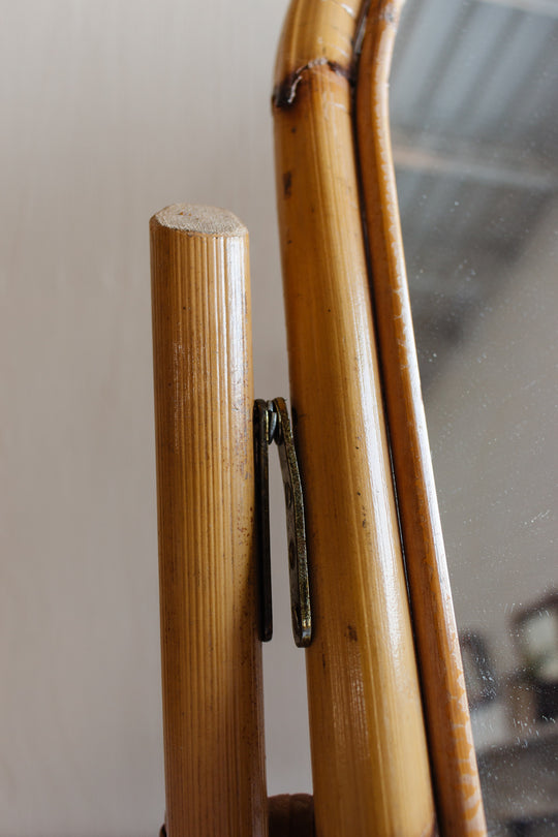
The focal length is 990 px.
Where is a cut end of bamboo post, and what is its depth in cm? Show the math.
Position in the image: (199, 220)
Edge pixels: (154, 215), (247, 229)
Span in the image = sqrt((247 - 154)^2 + (229 - 215)^2) = 94 px
Real span: about 2.3 cm
Distance = focal length * real span / span in the image = 990 * 2.3 / 94 = 24.2 cm
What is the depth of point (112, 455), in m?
0.33
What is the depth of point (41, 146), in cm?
36.0
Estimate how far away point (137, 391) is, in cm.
33.8
